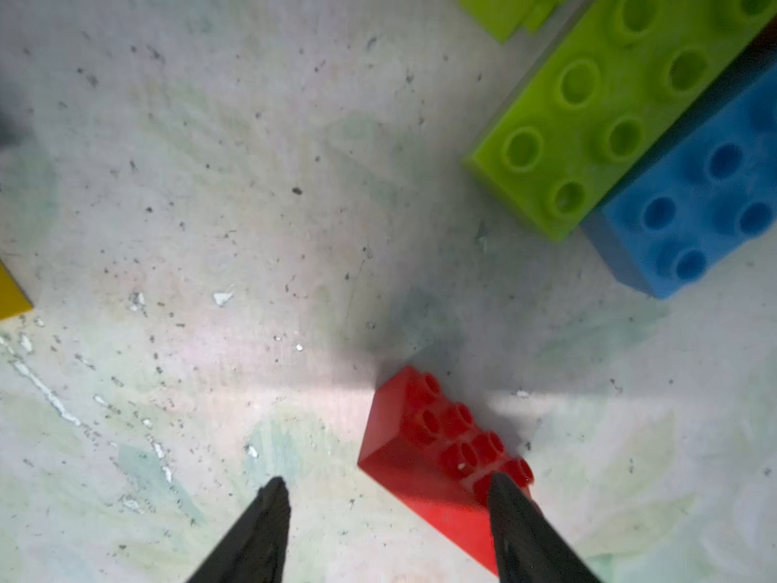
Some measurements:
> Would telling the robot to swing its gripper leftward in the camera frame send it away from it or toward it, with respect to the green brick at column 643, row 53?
away from it
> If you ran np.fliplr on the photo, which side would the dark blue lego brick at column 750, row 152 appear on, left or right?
left
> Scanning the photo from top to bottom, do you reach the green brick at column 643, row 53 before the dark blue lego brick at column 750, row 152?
yes
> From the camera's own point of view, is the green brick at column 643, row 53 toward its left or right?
right
